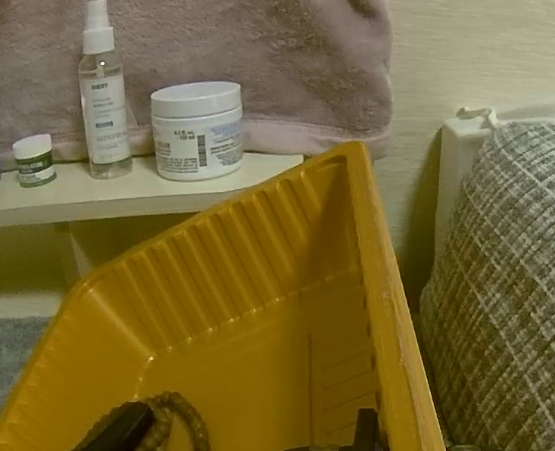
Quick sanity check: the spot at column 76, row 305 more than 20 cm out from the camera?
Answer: Yep.
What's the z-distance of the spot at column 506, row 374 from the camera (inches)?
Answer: ~9.4 in.
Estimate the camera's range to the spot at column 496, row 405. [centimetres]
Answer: ~24.0 cm.
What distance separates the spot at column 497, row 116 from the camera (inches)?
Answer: ~16.0 in.
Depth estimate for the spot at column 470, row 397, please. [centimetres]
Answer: ~26.5 cm.
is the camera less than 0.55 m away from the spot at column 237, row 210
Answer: Yep.
